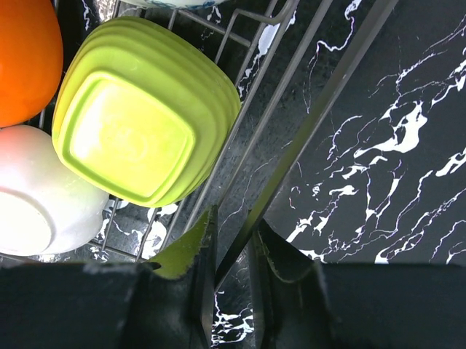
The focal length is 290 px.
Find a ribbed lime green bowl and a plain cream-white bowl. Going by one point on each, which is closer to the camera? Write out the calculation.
Ribbed lime green bowl: pixel (146, 110), depth: about 13.3 cm
Plain cream-white bowl: pixel (51, 209), depth: about 17.6 cm
Depths: 13.3 < 17.6
Answer: ribbed lime green bowl
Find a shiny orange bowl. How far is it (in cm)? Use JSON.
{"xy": [31, 46], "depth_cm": 13.5}
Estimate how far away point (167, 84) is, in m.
0.129
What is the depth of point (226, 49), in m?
0.185
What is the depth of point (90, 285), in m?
0.032
